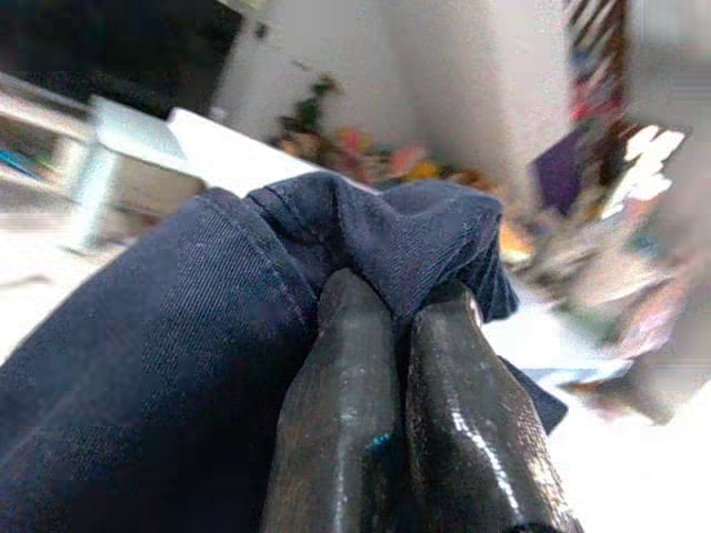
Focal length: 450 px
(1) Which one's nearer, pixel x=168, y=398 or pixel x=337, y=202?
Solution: pixel x=168, y=398
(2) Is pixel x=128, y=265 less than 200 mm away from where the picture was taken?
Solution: yes
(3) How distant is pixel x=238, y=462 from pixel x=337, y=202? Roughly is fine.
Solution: 56 mm
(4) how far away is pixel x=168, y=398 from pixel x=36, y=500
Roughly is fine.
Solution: 24 mm
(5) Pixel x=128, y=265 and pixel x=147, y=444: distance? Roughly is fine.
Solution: 33 mm
